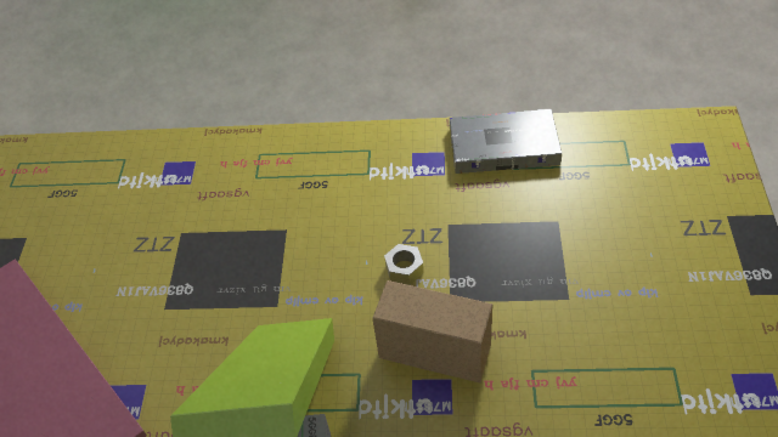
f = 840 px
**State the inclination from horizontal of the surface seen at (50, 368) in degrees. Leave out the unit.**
0

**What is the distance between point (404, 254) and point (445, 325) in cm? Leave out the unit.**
10.6

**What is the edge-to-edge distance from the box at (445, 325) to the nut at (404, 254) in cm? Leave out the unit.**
3.4

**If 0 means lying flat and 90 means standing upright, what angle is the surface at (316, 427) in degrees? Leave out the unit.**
0

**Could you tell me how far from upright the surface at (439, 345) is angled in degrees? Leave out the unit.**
0

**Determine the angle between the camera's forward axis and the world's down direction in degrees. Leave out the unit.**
39

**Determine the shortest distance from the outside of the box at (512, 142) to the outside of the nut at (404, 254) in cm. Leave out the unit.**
8.9

